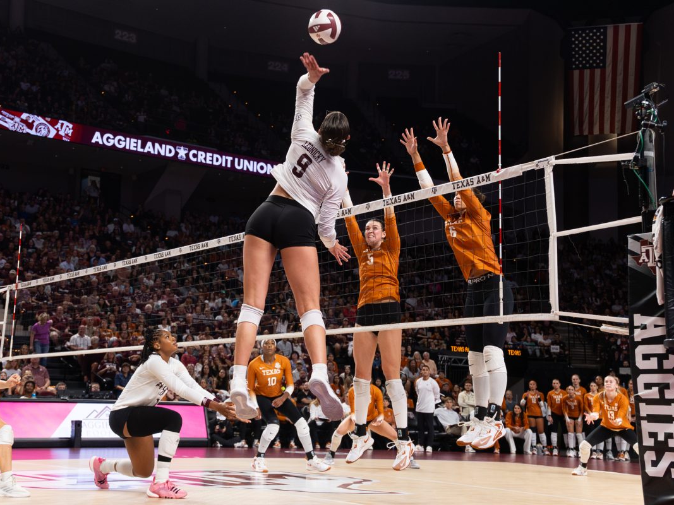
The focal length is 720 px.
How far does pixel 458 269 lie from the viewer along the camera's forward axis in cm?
2204

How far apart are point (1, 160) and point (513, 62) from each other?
20.0 metres

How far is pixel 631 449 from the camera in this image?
14.7m

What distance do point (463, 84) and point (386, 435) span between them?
78.2ft

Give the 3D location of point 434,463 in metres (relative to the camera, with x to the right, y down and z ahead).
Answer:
(1.58, 3.39, 11.60)

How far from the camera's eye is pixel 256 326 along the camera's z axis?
490 cm

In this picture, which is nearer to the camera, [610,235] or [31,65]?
[31,65]

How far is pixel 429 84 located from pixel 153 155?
1449 cm

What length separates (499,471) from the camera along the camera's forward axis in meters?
10.3

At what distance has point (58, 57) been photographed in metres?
25.4

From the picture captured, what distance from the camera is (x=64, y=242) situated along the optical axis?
21.5m

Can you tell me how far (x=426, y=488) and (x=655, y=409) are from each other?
3470mm

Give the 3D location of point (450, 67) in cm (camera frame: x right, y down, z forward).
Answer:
(508, -828, 3217)

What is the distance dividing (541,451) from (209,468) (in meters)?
9.16

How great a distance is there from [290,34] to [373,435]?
19613mm

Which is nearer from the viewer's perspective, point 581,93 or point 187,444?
point 187,444

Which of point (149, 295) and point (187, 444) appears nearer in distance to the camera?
point (187, 444)

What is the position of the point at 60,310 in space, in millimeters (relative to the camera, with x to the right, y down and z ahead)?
(-6494, 1371, 16892)

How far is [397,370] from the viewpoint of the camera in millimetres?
9080

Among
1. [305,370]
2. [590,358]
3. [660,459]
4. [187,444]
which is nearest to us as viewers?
[660,459]

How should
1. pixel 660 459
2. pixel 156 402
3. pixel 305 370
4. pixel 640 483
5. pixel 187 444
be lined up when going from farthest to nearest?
1. pixel 305 370
2. pixel 187 444
3. pixel 640 483
4. pixel 156 402
5. pixel 660 459

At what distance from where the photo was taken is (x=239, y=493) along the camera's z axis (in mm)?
6404

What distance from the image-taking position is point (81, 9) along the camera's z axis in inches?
1075
